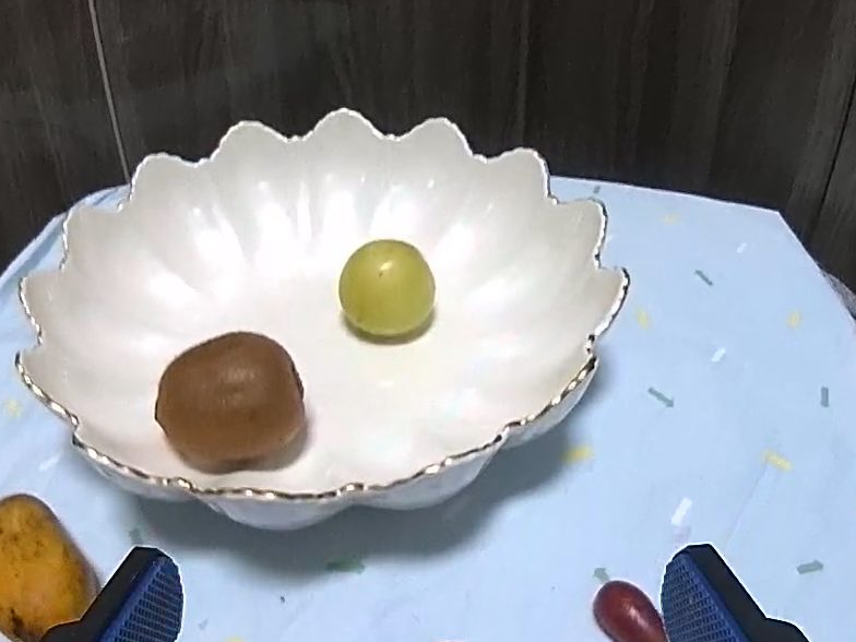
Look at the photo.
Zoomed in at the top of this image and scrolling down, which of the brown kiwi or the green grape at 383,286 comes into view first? The green grape
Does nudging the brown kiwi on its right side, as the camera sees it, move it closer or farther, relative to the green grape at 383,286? Farther
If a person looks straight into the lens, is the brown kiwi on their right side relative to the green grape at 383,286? Yes
